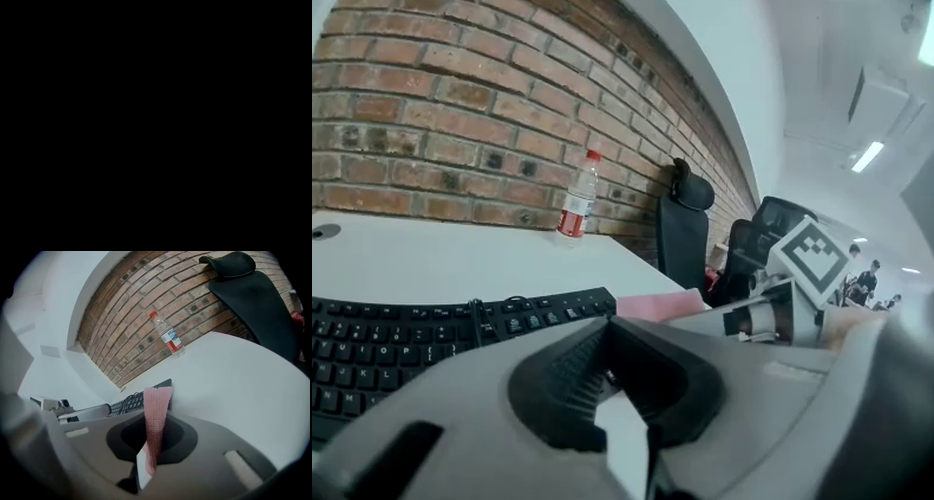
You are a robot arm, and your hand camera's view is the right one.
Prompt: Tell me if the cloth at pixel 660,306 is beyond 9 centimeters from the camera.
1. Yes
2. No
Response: 1. Yes

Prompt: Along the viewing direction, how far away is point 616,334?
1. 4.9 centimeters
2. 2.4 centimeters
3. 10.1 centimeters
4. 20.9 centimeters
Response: 3. 10.1 centimeters

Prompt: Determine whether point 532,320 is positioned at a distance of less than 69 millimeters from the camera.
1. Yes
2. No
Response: 2. No

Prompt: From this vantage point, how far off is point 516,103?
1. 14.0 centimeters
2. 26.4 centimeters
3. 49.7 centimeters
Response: 2. 26.4 centimeters

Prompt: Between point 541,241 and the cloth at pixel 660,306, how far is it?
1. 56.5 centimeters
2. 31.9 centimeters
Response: 2. 31.9 centimeters

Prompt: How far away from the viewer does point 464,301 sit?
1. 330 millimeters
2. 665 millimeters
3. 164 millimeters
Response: 3. 164 millimeters

